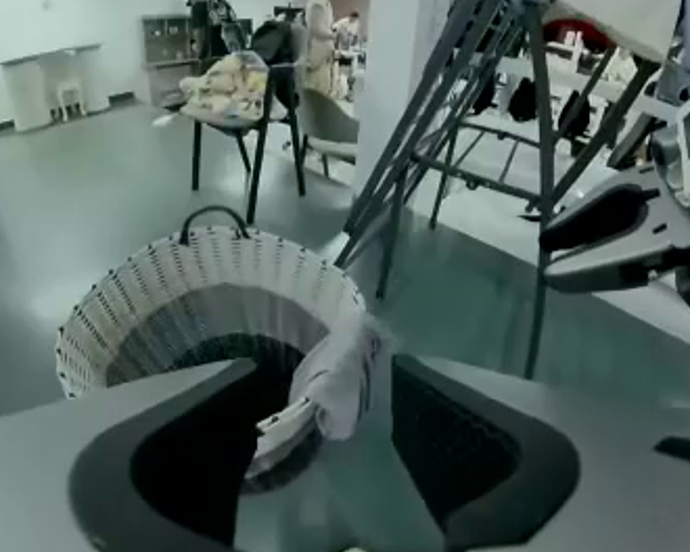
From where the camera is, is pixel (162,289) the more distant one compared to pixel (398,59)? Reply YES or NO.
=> NO
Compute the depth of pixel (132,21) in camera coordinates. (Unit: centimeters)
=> 242.7 centimeters
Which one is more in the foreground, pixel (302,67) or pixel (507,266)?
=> pixel (302,67)
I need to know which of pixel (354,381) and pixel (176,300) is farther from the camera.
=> pixel (176,300)
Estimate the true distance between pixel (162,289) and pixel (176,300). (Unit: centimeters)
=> 4.2 centimeters
